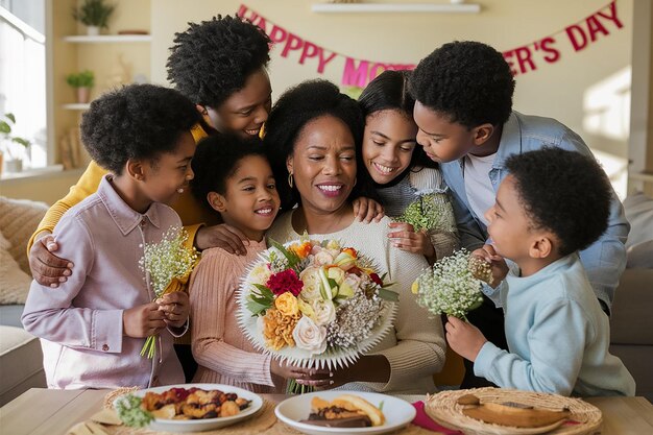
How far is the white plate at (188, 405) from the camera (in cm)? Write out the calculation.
Edges: (115, 412), (263, 404)
Physical span ≈ 30.7 cm
Apparent span = √((263 − 115)² + (412 − 404)²) = 148 px
Focal length ≈ 870 px
Depth = focal length × physical span ÷ apparent span = 870 × 30.7 ÷ 148 = 180.5 cm
